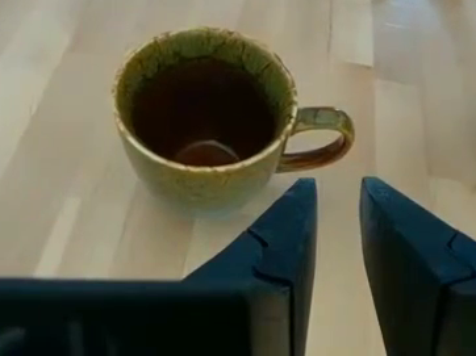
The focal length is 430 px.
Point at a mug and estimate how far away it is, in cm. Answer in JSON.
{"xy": [209, 114], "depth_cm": 31.5}
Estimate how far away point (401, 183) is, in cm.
36.1
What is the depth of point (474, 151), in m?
0.392
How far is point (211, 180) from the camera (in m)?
0.224
